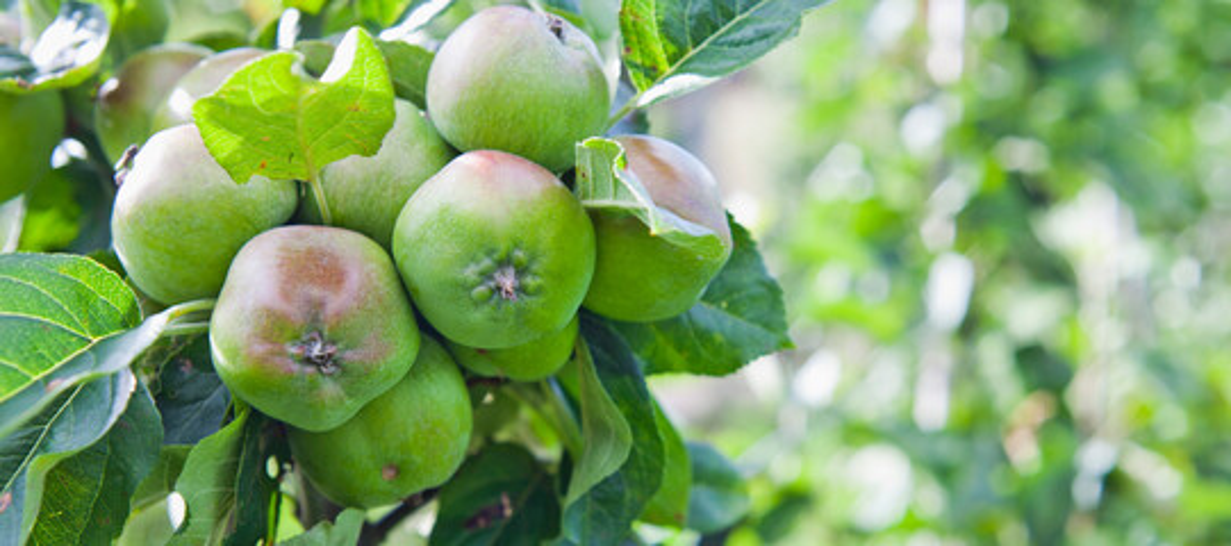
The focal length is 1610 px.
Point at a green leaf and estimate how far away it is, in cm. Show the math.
Pixel: (299, 112)
Edge pixels: (205, 139), (392, 85)
Size in pixels = √((392 − 205)² + (139 − 85)²) = 195 px
Physical size ≈ 5.9 cm
Depth = focal length × physical size ÷ size in pixels = 1610 × 5.9 ÷ 195 = 48.7 cm
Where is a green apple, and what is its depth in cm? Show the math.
Pixel: (312, 326)
Edge pixels: (215, 362), (403, 292)
Size in pixels = √((403 − 215)² + (362 − 292)²) = 201 px
Physical size ≈ 6.0 cm
Depth = focal length × physical size ÷ size in pixels = 1610 × 6.0 ÷ 201 = 48.1 cm
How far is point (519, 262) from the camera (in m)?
0.493
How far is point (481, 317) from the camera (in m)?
0.498
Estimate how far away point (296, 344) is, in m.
0.476
